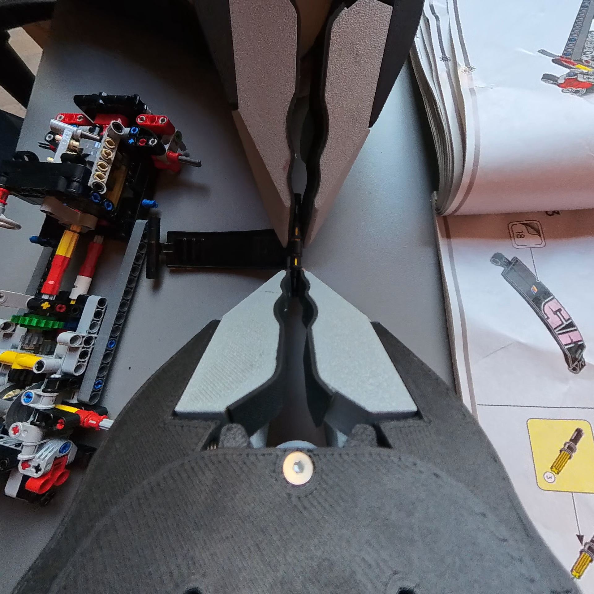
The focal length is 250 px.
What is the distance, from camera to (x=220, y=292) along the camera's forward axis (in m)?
0.16

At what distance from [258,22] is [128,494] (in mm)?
146

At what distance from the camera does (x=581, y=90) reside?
11.3cm

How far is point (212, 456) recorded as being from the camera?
51mm

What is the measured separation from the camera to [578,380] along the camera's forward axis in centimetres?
11.9

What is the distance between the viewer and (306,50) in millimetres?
124

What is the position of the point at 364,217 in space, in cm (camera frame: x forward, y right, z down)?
(15.7, 4.3, -5.0)

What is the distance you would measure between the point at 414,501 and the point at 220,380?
53 mm

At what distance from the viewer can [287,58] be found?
0.322 feet

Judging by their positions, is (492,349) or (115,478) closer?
(115,478)

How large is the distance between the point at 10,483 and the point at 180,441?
157 millimetres

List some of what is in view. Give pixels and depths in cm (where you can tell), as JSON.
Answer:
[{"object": "grey table", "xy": [199, 321]}, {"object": "brick model", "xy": [64, 289]}, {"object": "black curved panel", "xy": [221, 249], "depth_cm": 16.1}, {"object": "open instruction booklet", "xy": [520, 167], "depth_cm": 11.3}, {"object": "grey bench", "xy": [205, 289], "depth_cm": 16.2}]

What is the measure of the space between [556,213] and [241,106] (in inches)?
6.81

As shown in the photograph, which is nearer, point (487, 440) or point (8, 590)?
point (487, 440)

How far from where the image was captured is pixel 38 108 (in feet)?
0.72

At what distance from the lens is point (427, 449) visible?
57 mm

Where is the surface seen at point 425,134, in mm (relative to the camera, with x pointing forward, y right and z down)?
(163, 84, -106)

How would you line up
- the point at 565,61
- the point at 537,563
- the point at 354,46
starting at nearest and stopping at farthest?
the point at 537,563, the point at 354,46, the point at 565,61
